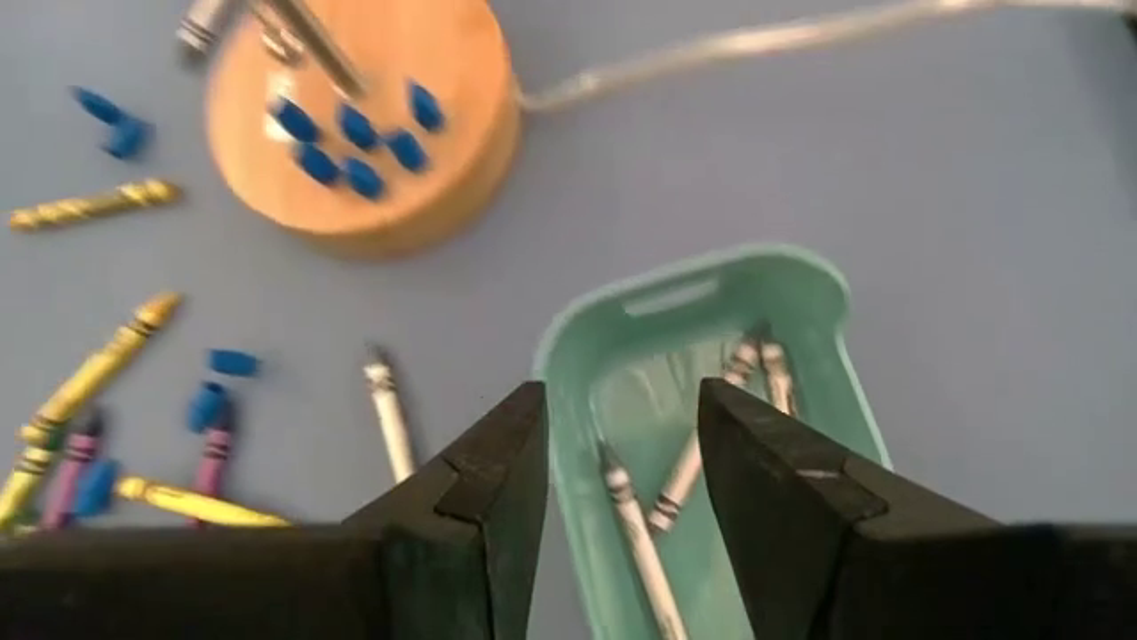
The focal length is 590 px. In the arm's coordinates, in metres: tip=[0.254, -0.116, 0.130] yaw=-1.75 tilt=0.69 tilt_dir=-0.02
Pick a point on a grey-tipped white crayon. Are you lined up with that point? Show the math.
Grey-tipped white crayon: at (617, 479)
Where the gripper would land if lowered vertically: (637, 467)
Error right in the image ≈ -0.008 m
Error up in the image ≈ -0.006 m
Image right, in the arm's axes = (cos(yaw), sin(yaw)) = (cos(-1.75), sin(-1.75)) = (-0.178, -0.984)
Image up, in the arm's axes = (-sin(yaw), cos(yaw)) = (0.984, -0.178)
Move = error right × image right + error up × image up = -0.008 × (-0.178, -0.984) + (-0.006) × (0.984, -0.178) = (-0.004, 0.009) m
Target = tip + move = (0.254, -0.116) + (-0.004, 0.009) = (0.250, -0.107) m
Length of the move = √((-0.004)² + 0.009²) = 0.010 m
Lined up (within 0.02 m)? 0.010 < 0.02, so yes
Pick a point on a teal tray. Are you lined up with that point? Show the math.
Teal tray: at (642, 338)
Where the gripper would land if lowered vertically: (637, 467)
Error right in the image ≈ 0.003 m
Error up in the image ≈ 0.049 m
Image right, in the arm's axes = (cos(yaw), sin(yaw)) = (cos(-1.75), sin(-1.75)) = (-0.178, -0.984)
Image up, in the arm's axes = (-sin(yaw), cos(yaw)) = (0.984, -0.178)
Move = error right × image right + error up × image up = 0.003 × (-0.178, -0.984) + 0.049 × (0.984, -0.178) = (0.048, -0.012) m
Target = tip + move = (0.254, -0.116) + (0.048, -0.012) = (0.302, -0.128) m
Length of the move = √(0.048² + (-0.012)²) = 0.049 m
Lined up (within 0.02 m)? 0.049 ≥ 0.02, so no
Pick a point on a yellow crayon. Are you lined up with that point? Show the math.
Yellow crayon: at (144, 194)
Where the gripper would land if lowered vertically: (637, 467)
Error right in the image ≈ -0.241 m
Error up in the image ≈ 0.133 m
Image right, in the arm's axes = (cos(yaw), sin(yaw)) = (cos(-1.75), sin(-1.75)) = (-0.178, -0.984)
Image up, in the arm's axes = (-sin(yaw), cos(yaw)) = (0.984, -0.178)
Move = error right × image right + error up × image up = -0.241 × (-0.178, -0.984) + 0.133 × (0.984, -0.178) = (0.174, 0.213) m
Target = tip + move = (0.254, -0.116) + (0.174, 0.213) = (0.428, 0.097) m
Length of the move = √(0.174² + 0.213²) = 0.275 m
Lined up (within 0.02 m)? 0.275 ≥ 0.02, so no
